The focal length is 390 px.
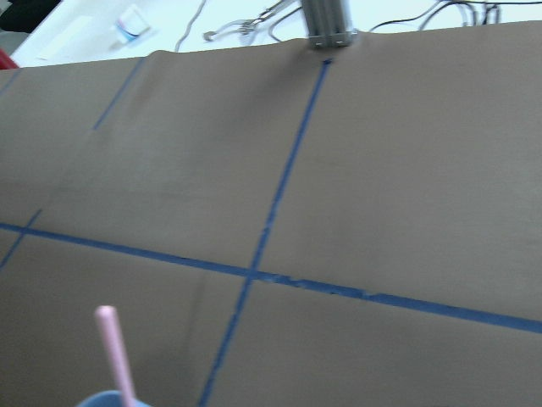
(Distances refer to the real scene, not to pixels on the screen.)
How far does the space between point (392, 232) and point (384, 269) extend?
0.04 meters

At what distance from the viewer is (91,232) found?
1.818ft

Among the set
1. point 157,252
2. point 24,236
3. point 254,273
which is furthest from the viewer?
point 24,236

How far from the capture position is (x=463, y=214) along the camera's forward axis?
392mm

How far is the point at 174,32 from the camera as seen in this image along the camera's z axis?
1.01m

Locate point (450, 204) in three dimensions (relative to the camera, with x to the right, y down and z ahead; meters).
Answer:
(0.183, 0.003, 0.402)

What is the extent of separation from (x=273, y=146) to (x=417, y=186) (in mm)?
196

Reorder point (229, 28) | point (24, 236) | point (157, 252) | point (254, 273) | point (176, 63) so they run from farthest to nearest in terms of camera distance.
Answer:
point (229, 28), point (176, 63), point (24, 236), point (157, 252), point (254, 273)

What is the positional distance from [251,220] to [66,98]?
1.835 ft

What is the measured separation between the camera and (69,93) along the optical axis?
0.80m

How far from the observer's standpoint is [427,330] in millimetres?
345

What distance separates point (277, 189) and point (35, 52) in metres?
1.16

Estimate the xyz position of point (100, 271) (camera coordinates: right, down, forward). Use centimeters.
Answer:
(-22.3, 9.0, 50.8)

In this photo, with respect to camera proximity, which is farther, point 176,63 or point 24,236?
point 176,63

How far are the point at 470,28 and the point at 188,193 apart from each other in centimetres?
44.4

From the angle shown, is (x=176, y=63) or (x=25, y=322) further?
(x=176, y=63)

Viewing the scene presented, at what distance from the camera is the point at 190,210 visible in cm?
51.5

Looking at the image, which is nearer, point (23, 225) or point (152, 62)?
point (23, 225)

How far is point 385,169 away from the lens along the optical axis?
451mm

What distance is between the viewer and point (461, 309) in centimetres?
34.6

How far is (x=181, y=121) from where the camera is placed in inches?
24.66

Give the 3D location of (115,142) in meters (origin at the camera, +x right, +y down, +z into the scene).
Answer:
(-0.261, -0.099, 0.654)

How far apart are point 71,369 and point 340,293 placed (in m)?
0.32
